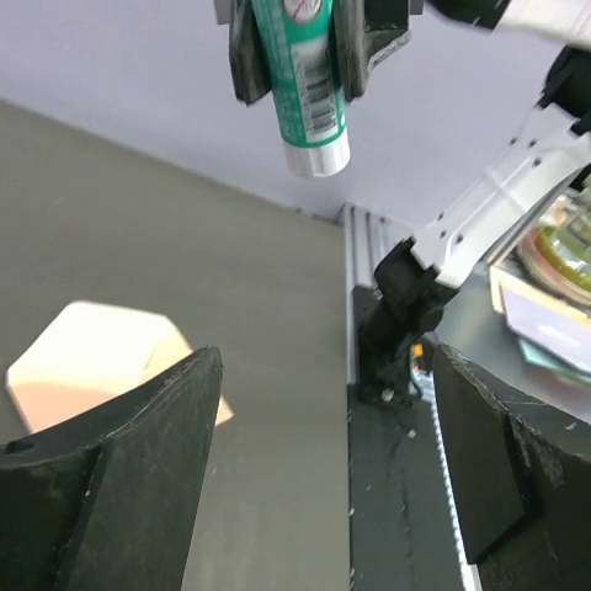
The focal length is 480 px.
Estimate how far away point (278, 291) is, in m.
0.630
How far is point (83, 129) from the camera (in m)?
0.697
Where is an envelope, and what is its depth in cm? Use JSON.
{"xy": [95, 362], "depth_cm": 45.0}
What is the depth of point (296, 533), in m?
0.421
